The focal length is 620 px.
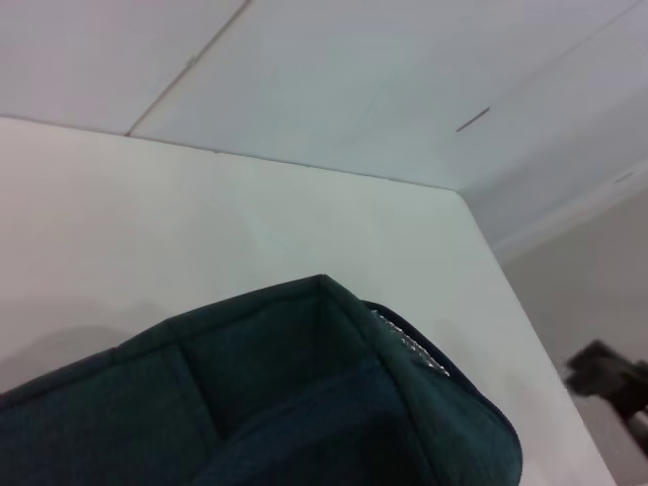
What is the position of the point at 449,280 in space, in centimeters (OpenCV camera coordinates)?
(16.2, 4.3, 76.0)

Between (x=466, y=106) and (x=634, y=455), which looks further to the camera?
(x=634, y=455)

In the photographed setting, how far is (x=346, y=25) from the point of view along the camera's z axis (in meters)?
0.432

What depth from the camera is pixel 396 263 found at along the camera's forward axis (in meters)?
0.682

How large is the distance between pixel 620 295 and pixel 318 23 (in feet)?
4.310

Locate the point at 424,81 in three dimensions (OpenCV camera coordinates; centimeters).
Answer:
(9.7, -14.9, 55.9)

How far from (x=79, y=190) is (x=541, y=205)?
100.1cm

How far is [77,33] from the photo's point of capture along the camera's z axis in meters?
0.342

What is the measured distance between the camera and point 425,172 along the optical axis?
31.54 inches

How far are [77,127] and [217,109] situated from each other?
10.1 centimetres

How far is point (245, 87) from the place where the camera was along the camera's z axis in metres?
0.457

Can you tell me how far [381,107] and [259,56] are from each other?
0.588ft

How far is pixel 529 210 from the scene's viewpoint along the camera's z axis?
1.212 m

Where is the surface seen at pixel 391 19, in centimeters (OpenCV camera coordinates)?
(5.3, -16.3, 44.6)

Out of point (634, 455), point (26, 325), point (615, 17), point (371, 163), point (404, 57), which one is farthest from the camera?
point (634, 455)

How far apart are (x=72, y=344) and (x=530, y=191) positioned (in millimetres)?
906

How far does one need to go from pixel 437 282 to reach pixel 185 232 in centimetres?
37.2

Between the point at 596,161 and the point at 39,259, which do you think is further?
the point at 596,161

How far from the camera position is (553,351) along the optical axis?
1.567 m

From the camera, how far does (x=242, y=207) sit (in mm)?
526

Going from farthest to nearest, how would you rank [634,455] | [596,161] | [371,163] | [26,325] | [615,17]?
[634,455]
[596,161]
[371,163]
[615,17]
[26,325]

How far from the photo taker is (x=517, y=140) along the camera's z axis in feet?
2.679

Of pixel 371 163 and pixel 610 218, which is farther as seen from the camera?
pixel 610 218
